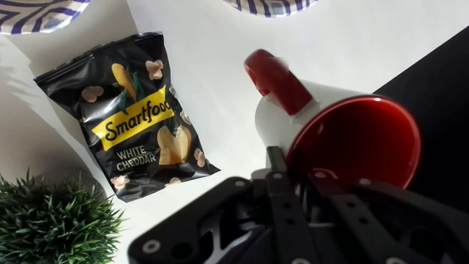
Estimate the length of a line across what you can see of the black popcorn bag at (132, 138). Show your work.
True span ≈ 16.3 cm
Endpoints: (94, 47), (154, 191)
Apparent span = √((154 − 94)² + (191 − 47)²) = 156 px
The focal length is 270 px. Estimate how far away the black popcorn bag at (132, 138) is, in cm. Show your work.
Distance from the camera = focal length × true span ÷ apparent span = 270 × 16.3 ÷ 156 = 28.2 cm
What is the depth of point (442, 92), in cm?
36.4
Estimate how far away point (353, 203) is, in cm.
9.8
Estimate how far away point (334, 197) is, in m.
0.10
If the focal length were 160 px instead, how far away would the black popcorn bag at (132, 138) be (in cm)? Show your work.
Distance from the camera = focal length × true span ÷ apparent span = 160 × 16.3 ÷ 156 = 16.7 cm
